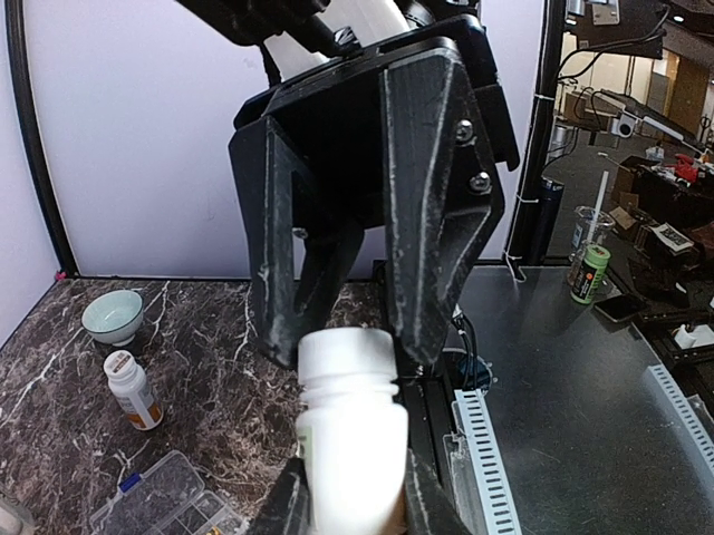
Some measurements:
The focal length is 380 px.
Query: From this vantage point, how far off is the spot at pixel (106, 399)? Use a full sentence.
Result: Relative to the camera, the spot at pixel (106, 399) sits at a depth of 17.9 inches.
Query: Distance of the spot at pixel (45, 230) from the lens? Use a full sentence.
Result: The z-distance from the camera to the spot at pixel (45, 230) is 26.9 inches.
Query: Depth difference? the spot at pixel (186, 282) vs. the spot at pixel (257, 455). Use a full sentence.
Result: The distance from the camera to the spot at pixel (186, 282) exceeds that to the spot at pixel (257, 455) by 11.6 inches.
